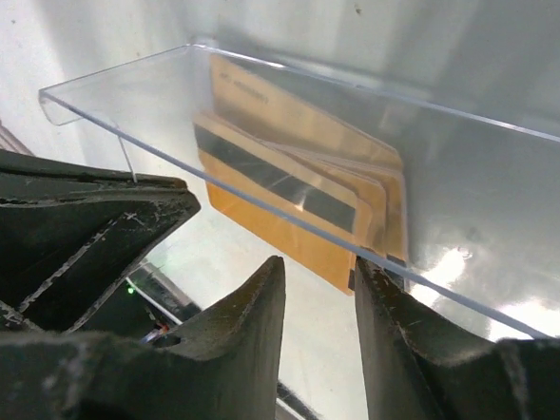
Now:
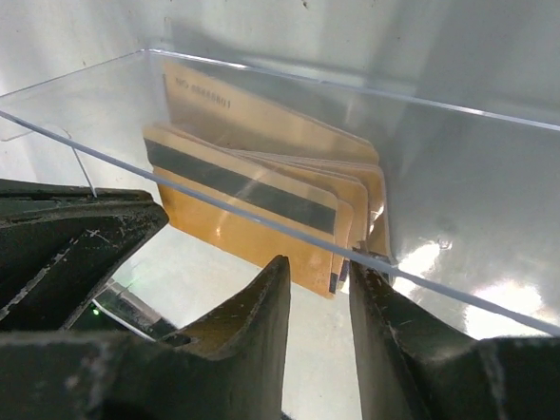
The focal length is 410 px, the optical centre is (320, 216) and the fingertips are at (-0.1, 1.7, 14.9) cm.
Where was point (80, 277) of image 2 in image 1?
[116, 256]
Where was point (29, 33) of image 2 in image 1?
[89, 24]
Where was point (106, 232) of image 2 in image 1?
[142, 216]
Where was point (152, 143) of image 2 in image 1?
[202, 129]
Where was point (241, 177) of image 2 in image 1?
[276, 169]
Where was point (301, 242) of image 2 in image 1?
[321, 238]
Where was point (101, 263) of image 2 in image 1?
[135, 244]
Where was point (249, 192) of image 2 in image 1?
[281, 185]
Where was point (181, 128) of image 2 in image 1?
[225, 119]
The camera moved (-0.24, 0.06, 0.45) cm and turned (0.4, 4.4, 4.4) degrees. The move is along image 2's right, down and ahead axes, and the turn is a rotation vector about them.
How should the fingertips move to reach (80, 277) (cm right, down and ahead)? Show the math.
In image 1: (116, 256)
Lens distortion: small
Corrected for the turn = (116, 256) rotated by (-0.4, -4.4, -4.4) degrees = (79, 278)
Parallax in x = 79 − 80 = -1 px, too small to triangulate
Estimated depth ≈ 16.1 cm
Right of the camera = (x − centre x) × depth / focal length = (80 − 320) × 16.1 / 410 = -9.4 cm
Down from the camera = (y − centre y) × depth / focal length = (277 − 216) × 16.1 / 410 = 2.4 cm
Offset = (right, down, depth) − fingertips = (-9.4, 2.4, 16.1) − (-0.1, 1.7, 14.9) = (-9.3, 0.7, 1.2) cm
Between the fingers? no
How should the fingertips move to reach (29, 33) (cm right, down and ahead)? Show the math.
In image 1: (89, 24)
Lens distortion: small
Corrected for the turn = (89, 24) rotated by (-0.4, -4.4, -4.4) degrees = (31, 38)
Parallax in y = 38 − 33 = 5 px, too small to triangulate
Estimated depth ≈ 20.3 cm
Right of the camera ≈ -14.6 cm
Down from the camera ≈ -9.2 cm
Offset = (right, down, depth) − fingertips = (-14.6, -9.2, 20.3) − (-0.1, 1.7, 14.9) = (-14.5, -10.9, 5.4) cm
Between the fingers? no
